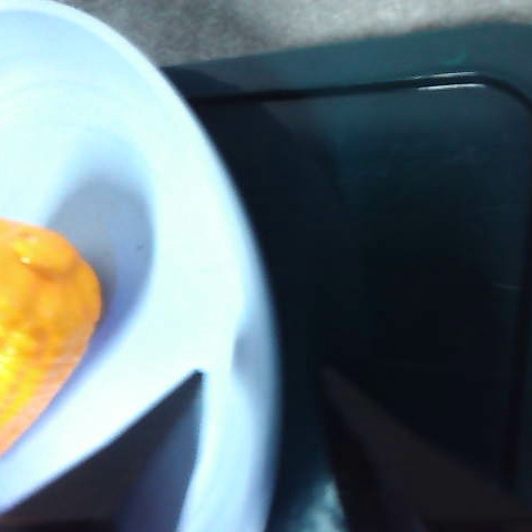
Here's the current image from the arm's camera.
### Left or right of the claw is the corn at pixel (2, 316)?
left

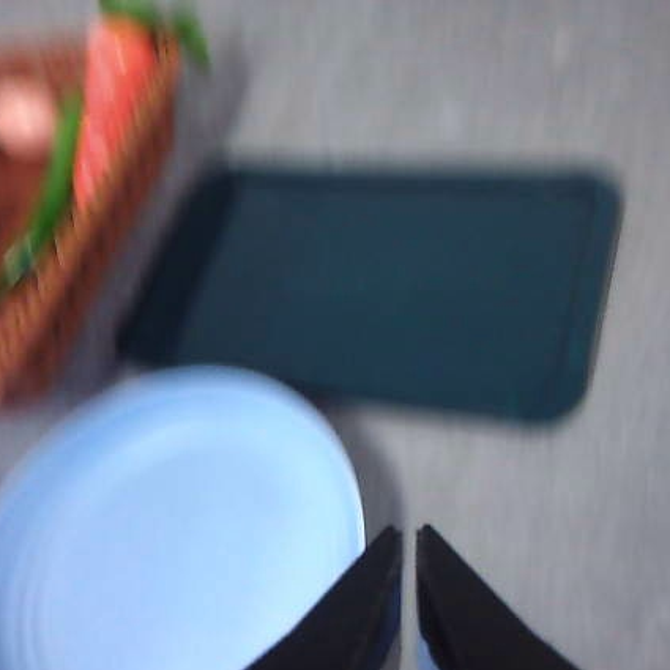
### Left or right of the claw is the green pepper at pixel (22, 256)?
left

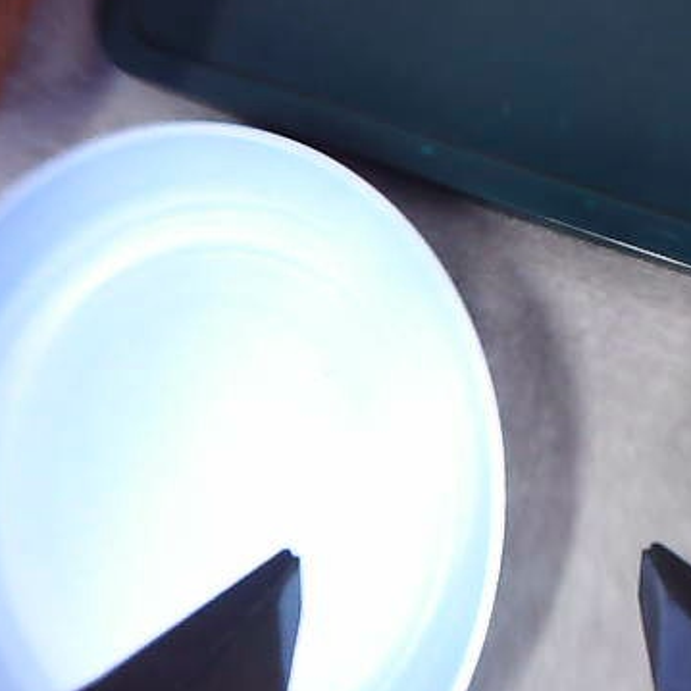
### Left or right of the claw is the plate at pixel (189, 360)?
left

